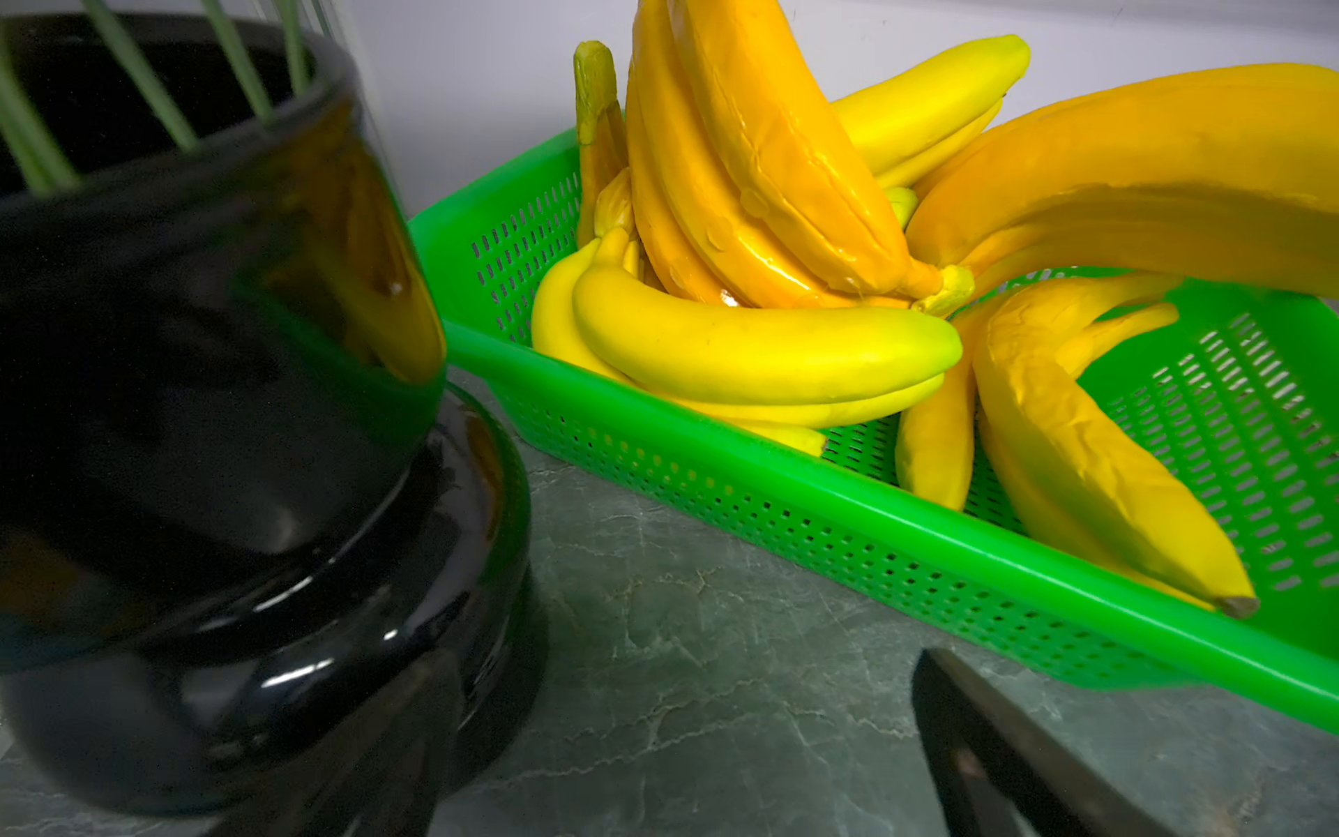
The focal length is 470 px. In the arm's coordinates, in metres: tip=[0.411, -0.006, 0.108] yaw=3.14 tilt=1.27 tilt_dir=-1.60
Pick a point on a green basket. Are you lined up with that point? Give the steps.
Green basket: pixel (1220, 390)
Going straight down, the gripper lands at: (660, 781)
Gap right in the picture ≈ 0.260 m
Gap up in the picture ≈ 0.130 m
Picture right, in the arm's axes = (cos(yaw), sin(yaw)) = (cos(3.14), sin(3.14)) = (-1.000, 0.002)
Picture up, in the arm's axes = (-sin(yaw), cos(yaw)) = (-0.002, -1.000)
Move = gap right * picture right + gap up * picture up = 0.260 * (-1.000, 0.002) + 0.130 * (-0.002, -1.000) = (-0.260, -0.129) m
Goal = tip + move = (0.411, -0.006) + (-0.260, -0.129) = (0.151, -0.135) m
Distance to move = sqrt((-0.260)^2 + (-0.129)^2) = 0.290 m
Lined up (within 0.02 m)? 0.290 >= 0.02, so no
